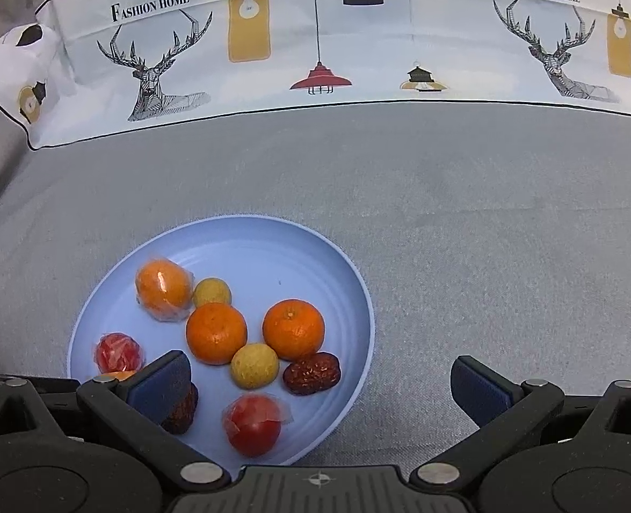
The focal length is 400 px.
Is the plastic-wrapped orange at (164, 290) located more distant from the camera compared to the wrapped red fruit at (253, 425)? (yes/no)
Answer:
Yes.
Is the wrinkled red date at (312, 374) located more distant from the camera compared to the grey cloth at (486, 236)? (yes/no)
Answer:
No.
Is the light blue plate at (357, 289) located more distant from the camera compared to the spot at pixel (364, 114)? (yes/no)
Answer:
No.
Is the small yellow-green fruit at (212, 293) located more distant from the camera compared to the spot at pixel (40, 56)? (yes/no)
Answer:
No.
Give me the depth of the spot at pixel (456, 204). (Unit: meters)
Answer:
0.327
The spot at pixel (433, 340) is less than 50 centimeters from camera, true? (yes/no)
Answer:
Yes.
